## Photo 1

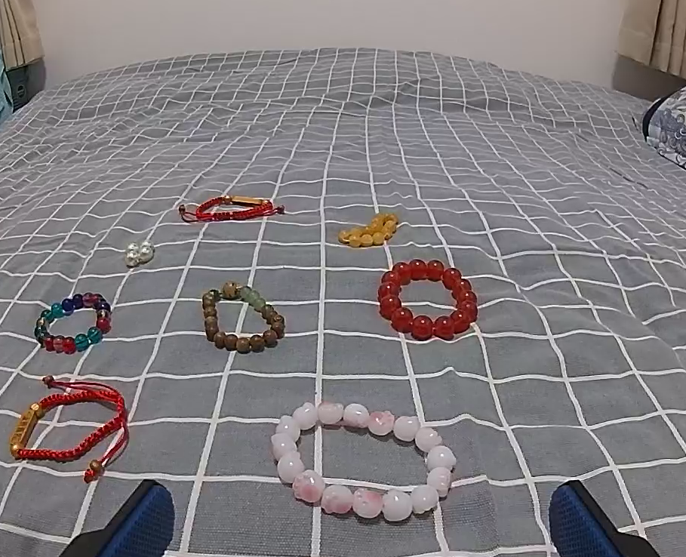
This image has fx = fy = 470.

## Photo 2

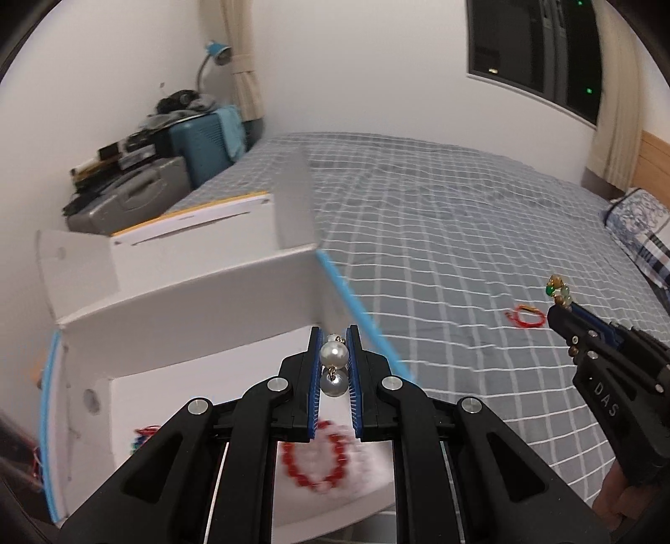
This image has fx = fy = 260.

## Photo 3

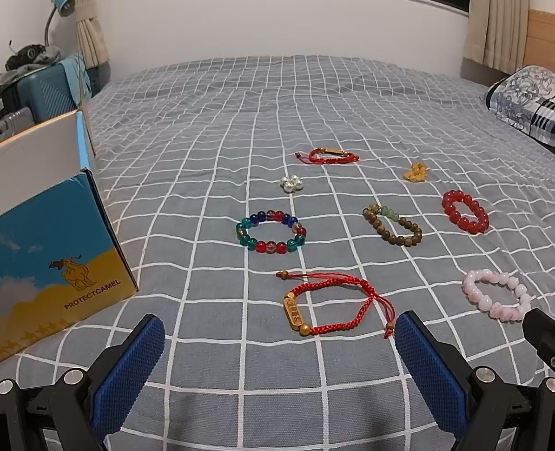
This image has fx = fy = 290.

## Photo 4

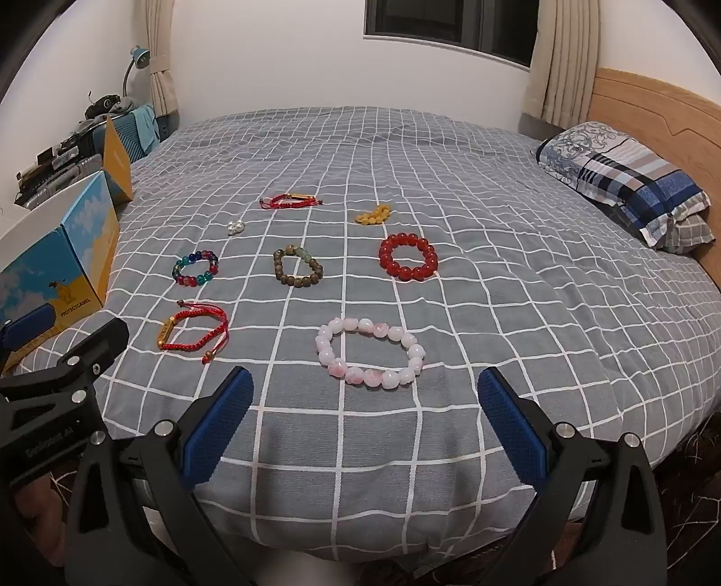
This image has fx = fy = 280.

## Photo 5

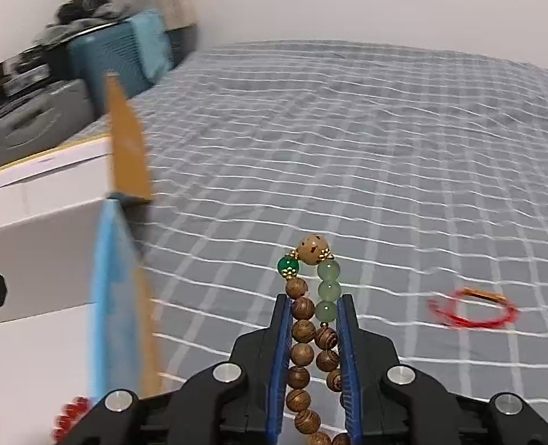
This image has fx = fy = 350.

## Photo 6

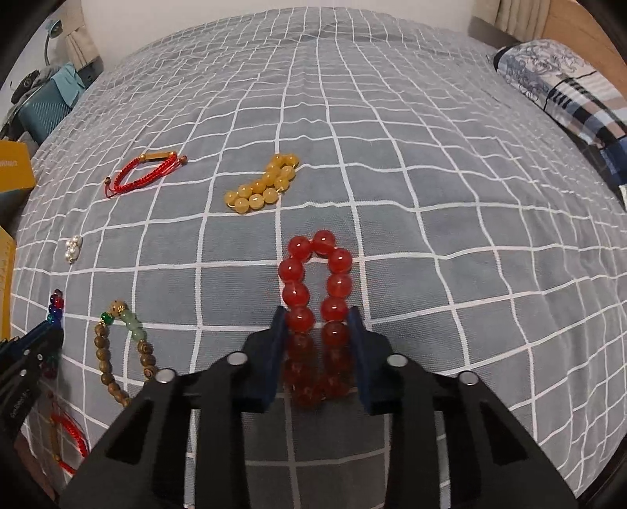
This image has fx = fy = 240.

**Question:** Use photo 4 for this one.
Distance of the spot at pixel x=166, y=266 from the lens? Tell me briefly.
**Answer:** Maybe 277 millimetres.

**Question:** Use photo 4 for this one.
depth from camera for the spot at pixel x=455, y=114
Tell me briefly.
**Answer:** Around 1054 millimetres.

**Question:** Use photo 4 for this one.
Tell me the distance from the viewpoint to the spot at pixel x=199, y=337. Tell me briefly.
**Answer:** Looks like 201 millimetres.

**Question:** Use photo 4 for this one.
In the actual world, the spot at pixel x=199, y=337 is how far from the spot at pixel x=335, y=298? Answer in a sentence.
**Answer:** My estimate is 126 millimetres.

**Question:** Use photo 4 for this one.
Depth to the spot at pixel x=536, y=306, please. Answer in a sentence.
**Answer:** The spot at pixel x=536, y=306 sits about 253 millimetres away.

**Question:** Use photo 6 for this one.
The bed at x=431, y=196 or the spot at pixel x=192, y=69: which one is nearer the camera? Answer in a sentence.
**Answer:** The bed at x=431, y=196 is nearer.

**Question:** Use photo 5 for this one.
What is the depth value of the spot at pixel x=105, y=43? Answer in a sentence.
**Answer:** It's roughly 884 millimetres from the lens.

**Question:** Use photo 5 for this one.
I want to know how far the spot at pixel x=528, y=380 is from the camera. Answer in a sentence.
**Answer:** The depth is 222 millimetres.

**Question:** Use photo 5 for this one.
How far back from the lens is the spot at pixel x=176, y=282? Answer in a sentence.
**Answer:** I'd estimate 369 millimetres.

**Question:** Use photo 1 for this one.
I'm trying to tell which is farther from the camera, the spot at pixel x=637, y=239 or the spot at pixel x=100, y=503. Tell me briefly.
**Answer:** Looks like the spot at pixel x=637, y=239.

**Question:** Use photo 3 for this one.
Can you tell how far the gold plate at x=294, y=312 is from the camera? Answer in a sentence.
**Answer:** I'd estimate 196 millimetres.

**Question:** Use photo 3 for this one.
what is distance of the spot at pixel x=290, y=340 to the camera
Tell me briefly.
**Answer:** 180 millimetres.

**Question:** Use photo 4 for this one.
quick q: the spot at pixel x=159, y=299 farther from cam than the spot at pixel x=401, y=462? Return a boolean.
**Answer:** true

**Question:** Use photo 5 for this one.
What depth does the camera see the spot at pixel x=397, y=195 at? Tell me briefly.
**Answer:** About 474 millimetres from the camera.

